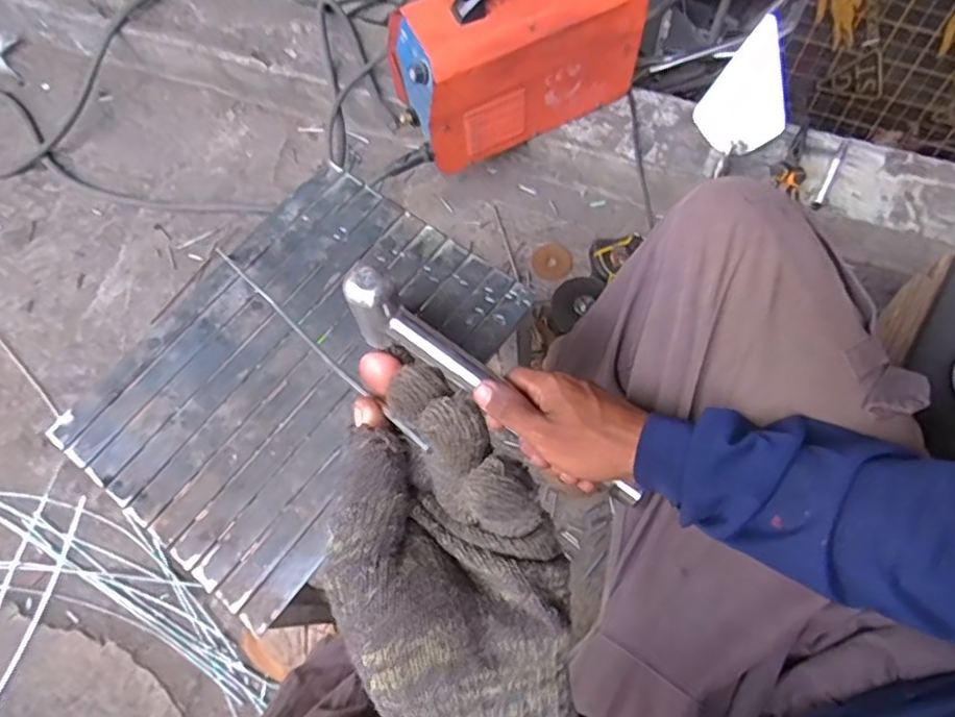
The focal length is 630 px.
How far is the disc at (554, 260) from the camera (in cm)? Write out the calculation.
Edges: (530, 262), (572, 262)
Physical size ≈ 6.7 cm
Size in pixels = 572 - 530 = 42 px
Depth = focal length × physical size / size in pixels = 630 × 6.7 / 42 = 100.5 cm
